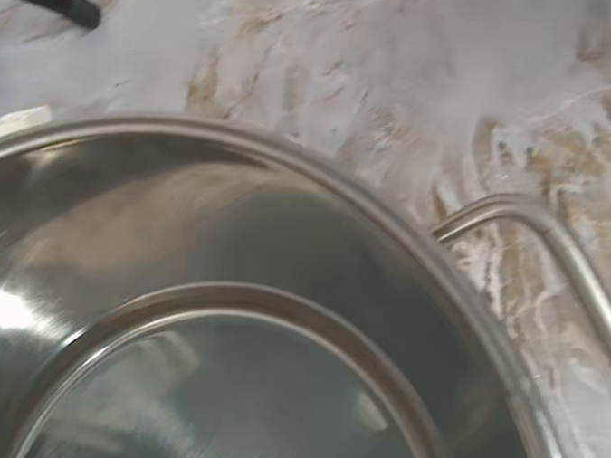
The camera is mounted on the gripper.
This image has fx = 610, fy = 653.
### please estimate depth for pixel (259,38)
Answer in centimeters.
Approximately 43.0 cm.

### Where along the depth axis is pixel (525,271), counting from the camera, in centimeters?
Approximately 35.2 cm.

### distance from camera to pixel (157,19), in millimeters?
Approximately 444 mm.

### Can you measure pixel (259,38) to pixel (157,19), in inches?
Approximately 3.1 in.

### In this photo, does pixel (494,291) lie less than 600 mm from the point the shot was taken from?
Yes.

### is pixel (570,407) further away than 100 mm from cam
Yes.

